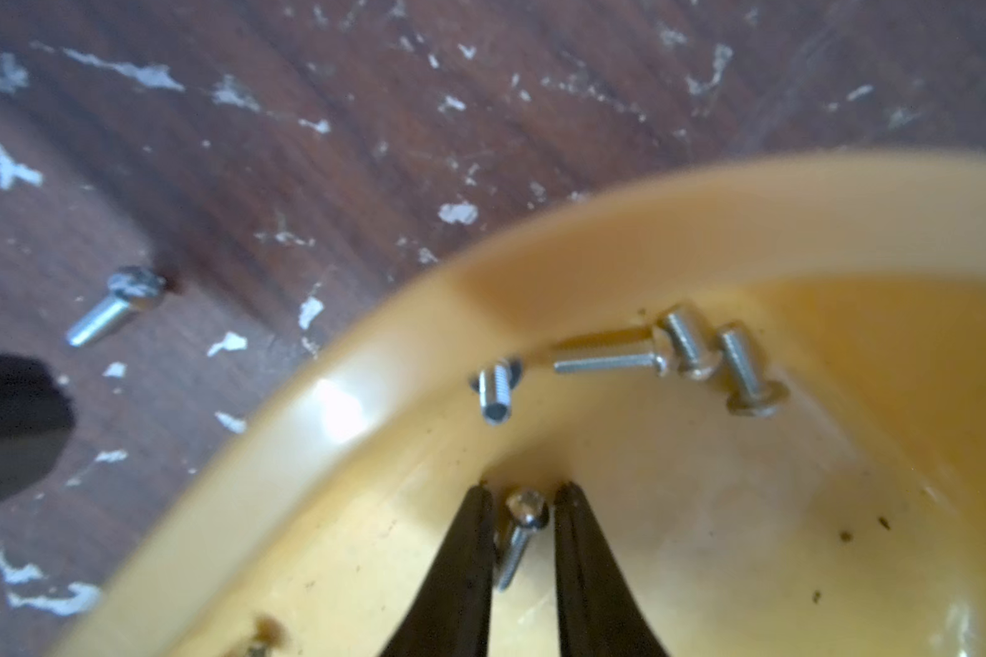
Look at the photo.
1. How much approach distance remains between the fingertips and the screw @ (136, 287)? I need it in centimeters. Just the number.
1.5
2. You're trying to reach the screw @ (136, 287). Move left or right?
left
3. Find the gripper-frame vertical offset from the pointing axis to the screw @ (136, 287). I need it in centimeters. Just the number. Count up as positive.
+4.7
